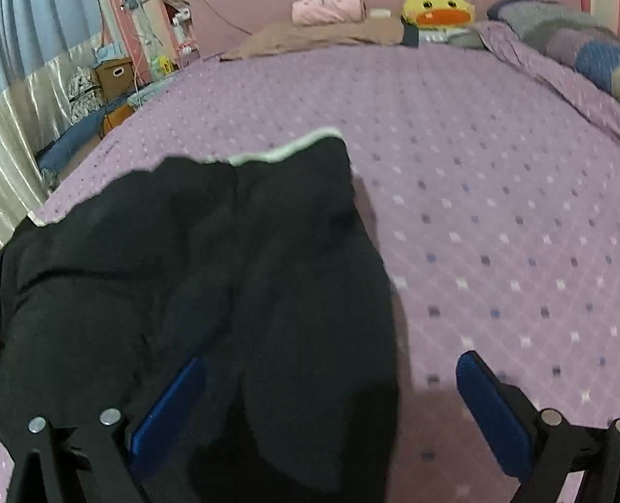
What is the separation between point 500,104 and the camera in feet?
1.369

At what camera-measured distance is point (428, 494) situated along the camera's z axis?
121 mm

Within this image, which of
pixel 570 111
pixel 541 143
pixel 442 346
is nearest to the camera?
pixel 442 346

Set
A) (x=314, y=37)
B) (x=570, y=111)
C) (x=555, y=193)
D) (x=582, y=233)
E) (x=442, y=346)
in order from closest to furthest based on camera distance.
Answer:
1. (x=442, y=346)
2. (x=582, y=233)
3. (x=555, y=193)
4. (x=570, y=111)
5. (x=314, y=37)

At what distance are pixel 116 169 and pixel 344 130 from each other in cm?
44.7

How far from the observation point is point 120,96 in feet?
4.462

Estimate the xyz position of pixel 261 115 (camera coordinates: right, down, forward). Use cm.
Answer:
(-8.8, -24.1, 50.1)

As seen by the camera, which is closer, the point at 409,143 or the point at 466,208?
the point at 466,208

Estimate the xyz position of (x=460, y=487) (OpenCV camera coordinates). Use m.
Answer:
(0.083, 0.134, 0.119)

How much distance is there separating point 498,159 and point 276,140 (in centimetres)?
29.8

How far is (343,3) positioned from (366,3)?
4.84 inches

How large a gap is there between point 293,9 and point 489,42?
749 millimetres

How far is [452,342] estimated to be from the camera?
18.2 centimetres

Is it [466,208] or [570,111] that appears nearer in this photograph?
[466,208]

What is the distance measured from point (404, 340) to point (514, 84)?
0.657 meters

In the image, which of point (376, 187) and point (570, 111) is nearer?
point (376, 187)

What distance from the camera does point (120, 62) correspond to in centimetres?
132.7

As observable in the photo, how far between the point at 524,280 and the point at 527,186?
13.6 centimetres

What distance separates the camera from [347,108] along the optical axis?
1.504ft

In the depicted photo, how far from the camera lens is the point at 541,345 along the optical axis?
6.35 inches

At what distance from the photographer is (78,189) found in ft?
1.681

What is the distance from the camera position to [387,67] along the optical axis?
24.09 inches

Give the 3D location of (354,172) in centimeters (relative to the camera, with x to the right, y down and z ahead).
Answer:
(4.8, -8.7, 32.7)
